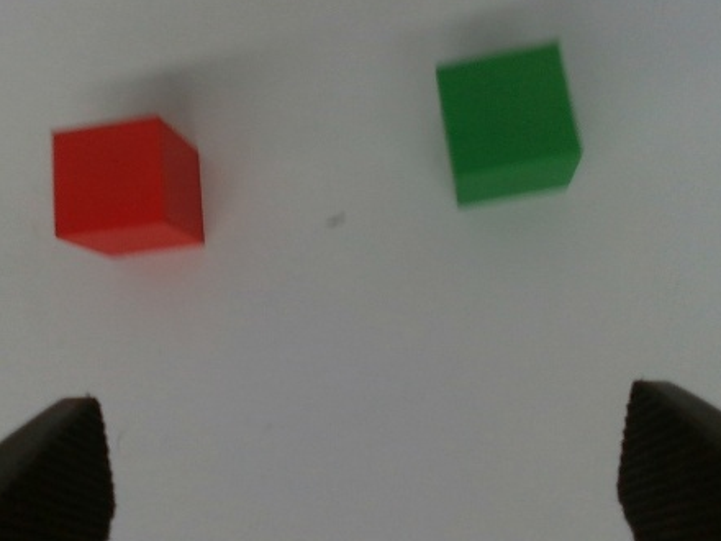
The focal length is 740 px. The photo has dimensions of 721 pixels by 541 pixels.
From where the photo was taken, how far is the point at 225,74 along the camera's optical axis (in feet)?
1.212

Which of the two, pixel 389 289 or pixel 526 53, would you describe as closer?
pixel 526 53

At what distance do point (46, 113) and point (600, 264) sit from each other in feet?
0.936

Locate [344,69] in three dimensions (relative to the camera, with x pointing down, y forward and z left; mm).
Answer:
(-97, 359, 8)

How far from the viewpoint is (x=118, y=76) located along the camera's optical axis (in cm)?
37.9

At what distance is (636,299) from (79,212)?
240 millimetres

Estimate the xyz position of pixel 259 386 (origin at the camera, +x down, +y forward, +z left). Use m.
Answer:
(0.054, 0.343, 0.047)

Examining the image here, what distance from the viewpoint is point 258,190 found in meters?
0.356

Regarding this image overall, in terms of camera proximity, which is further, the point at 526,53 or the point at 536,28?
the point at 536,28

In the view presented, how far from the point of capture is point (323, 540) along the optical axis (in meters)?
0.328

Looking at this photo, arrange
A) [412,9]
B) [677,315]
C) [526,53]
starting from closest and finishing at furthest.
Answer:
[526,53], [677,315], [412,9]

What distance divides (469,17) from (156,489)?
0.265m

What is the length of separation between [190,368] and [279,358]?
43 millimetres

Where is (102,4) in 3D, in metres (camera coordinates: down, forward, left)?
(-0.141, 0.391, 0.137)

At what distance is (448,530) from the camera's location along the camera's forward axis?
32.2 centimetres

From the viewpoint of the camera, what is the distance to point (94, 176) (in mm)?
307

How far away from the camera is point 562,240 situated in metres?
0.333

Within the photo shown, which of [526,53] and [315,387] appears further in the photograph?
[315,387]

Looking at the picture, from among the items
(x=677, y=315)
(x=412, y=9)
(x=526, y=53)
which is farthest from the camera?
(x=412, y=9)

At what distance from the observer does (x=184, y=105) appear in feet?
1.210

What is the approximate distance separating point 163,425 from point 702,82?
0.950ft

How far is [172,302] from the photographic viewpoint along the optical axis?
0.356 metres

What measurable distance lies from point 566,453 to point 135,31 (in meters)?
0.295
